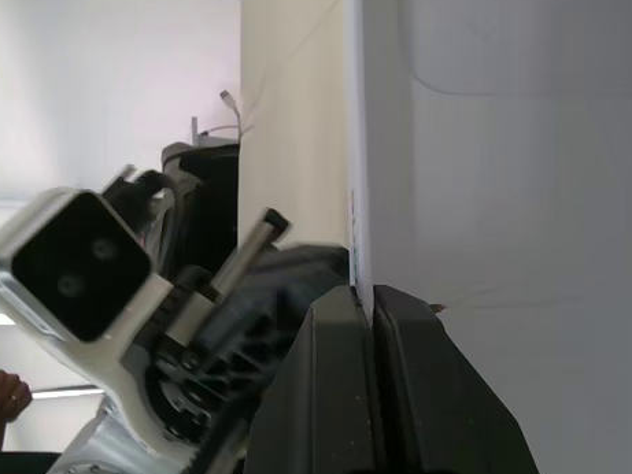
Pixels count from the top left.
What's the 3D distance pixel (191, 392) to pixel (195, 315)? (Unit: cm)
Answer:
About 2.5 cm.
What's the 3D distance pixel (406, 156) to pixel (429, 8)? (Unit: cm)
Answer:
About 3.2 cm.
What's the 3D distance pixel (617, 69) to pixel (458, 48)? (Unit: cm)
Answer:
About 3.7 cm.
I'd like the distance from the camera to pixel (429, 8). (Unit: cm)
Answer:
11.5 cm or so.
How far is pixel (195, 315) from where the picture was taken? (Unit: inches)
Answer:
I'd estimate 7.2 in.
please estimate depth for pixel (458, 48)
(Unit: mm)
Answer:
I'd say 117 mm.
